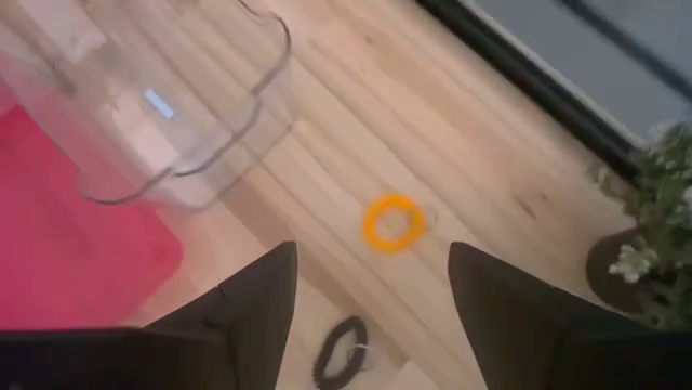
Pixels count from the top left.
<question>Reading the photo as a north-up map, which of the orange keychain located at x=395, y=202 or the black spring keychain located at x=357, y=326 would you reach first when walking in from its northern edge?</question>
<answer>The orange keychain.</answer>
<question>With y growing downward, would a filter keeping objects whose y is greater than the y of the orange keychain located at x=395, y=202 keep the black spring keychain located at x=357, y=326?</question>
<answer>Yes.</answer>
